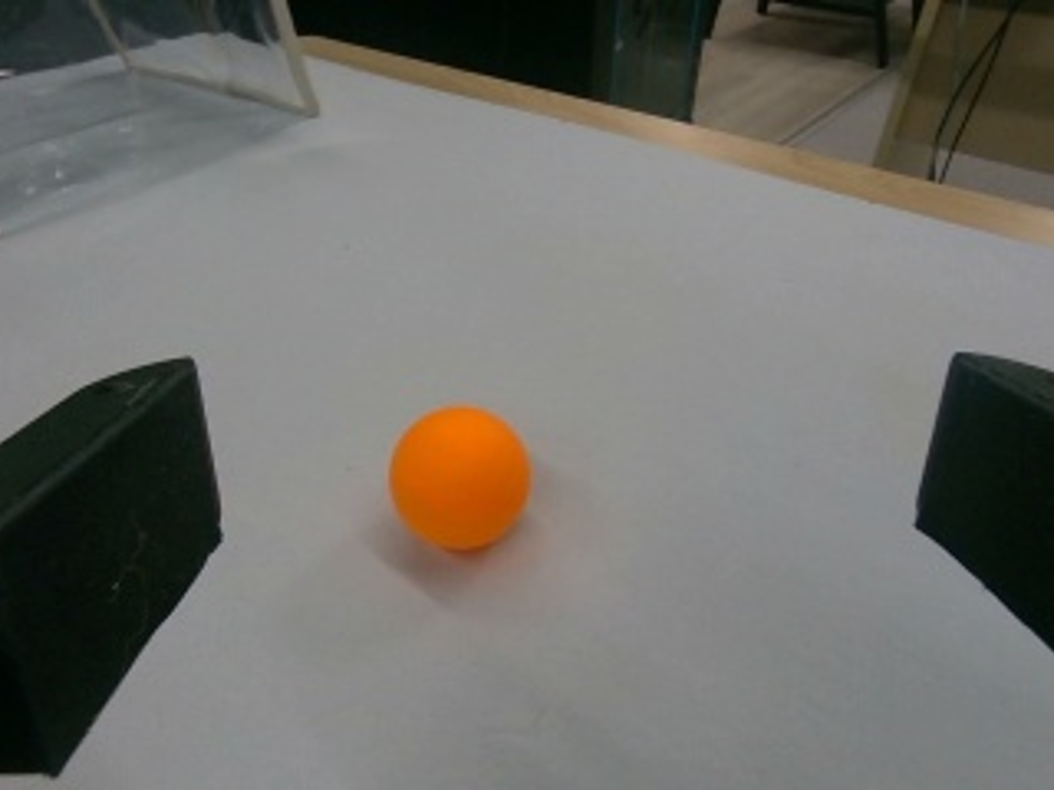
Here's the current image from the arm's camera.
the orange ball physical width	3.8 centimetres
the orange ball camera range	19.1 centimetres
